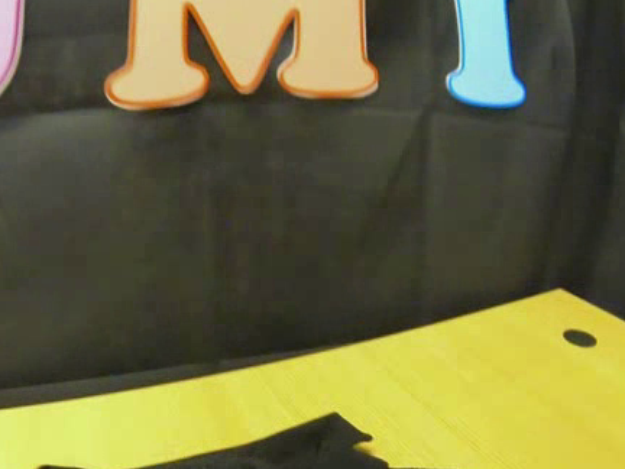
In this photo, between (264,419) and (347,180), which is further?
(347,180)

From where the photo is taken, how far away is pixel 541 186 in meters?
0.683

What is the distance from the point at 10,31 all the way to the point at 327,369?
1.861 feet

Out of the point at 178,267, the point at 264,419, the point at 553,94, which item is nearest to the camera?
the point at 264,419

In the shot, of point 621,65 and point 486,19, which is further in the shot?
point 621,65

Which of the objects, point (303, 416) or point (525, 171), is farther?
point (525, 171)

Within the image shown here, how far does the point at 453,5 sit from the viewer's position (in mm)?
543

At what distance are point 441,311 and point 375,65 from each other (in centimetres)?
41.0

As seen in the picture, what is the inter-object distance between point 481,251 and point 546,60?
374mm

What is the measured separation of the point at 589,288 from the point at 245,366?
0.696 metres

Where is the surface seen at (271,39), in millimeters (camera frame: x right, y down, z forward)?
(-41, -251, 475)

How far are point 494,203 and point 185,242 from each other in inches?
17.61

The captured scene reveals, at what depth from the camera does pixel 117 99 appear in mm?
431

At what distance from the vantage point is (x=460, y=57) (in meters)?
0.567

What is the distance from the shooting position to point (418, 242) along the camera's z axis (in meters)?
0.619

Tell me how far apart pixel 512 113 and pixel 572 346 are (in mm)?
389

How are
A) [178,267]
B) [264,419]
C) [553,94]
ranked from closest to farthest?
[264,419]
[178,267]
[553,94]

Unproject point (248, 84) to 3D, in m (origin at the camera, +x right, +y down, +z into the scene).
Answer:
(-0.067, -0.189, 0.479)

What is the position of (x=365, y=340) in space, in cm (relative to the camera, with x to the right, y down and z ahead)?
(7.7, 16.9, 62.9)

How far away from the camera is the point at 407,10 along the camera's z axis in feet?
1.719

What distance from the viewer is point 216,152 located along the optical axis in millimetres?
480

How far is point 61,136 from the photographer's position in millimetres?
412

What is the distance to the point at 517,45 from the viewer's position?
59.6 centimetres
